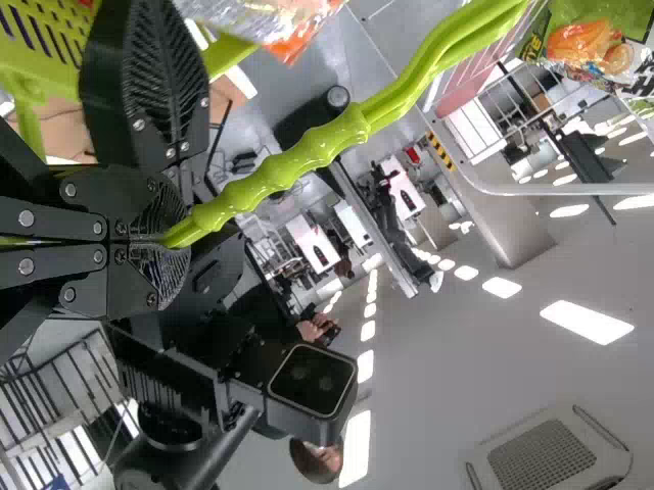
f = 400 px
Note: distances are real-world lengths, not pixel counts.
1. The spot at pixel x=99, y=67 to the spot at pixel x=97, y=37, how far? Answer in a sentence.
Between the spot at pixel x=99, y=67 and the spot at pixel x=97, y=37, the distance is 1.2 cm.
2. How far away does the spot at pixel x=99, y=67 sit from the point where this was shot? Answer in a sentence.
Along the camera's viewing axis, the spot at pixel x=99, y=67 is 15.2 cm out.
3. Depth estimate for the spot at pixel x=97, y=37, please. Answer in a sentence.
From the lens, the spot at pixel x=97, y=37 is about 15.2 cm away.
